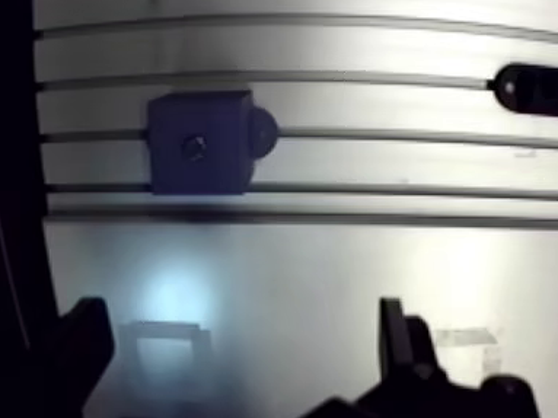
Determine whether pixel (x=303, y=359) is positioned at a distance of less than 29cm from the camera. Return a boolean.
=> False
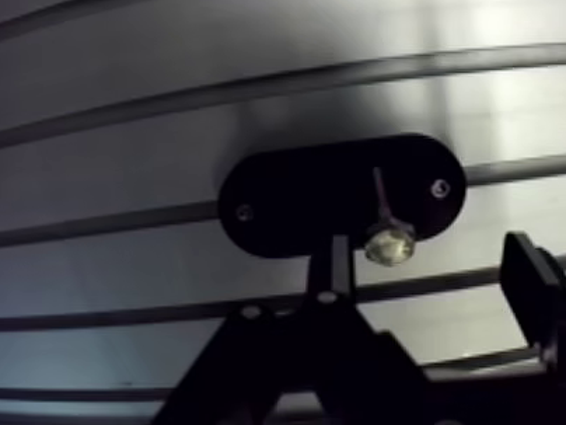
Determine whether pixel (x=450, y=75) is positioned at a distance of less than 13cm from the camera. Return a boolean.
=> False
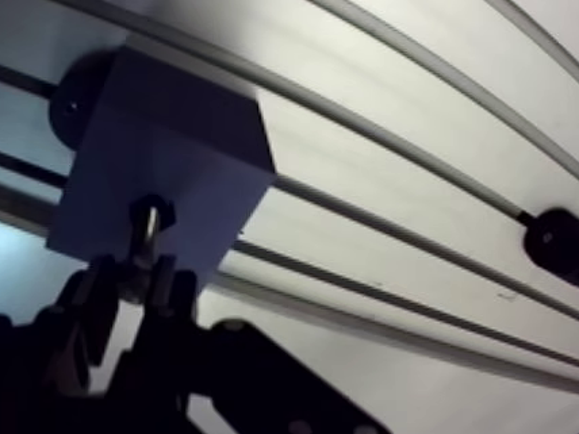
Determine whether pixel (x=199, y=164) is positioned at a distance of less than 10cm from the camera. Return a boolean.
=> False
